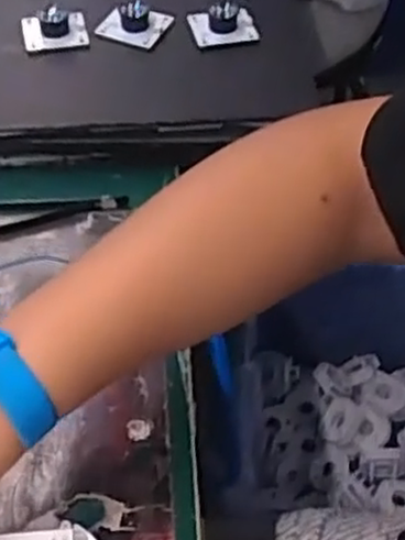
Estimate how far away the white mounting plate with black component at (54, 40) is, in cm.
57.3
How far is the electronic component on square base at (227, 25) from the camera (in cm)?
58.3
